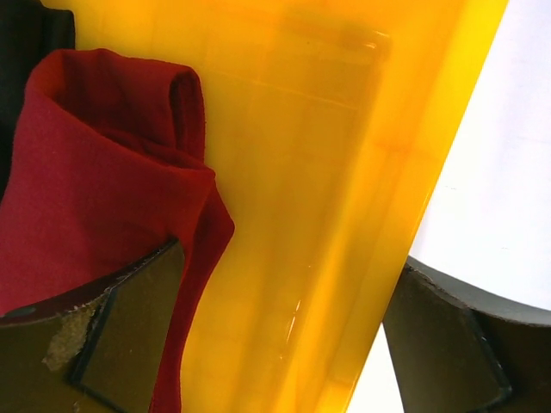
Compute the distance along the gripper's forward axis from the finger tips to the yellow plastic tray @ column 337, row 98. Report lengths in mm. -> 44
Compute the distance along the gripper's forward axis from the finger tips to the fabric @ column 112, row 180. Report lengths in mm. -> 7
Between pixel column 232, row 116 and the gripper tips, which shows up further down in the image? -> The gripper tips.
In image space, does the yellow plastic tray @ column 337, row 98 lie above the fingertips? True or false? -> True.
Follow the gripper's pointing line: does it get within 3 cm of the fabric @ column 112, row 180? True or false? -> False.
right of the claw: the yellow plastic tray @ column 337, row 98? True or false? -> True.
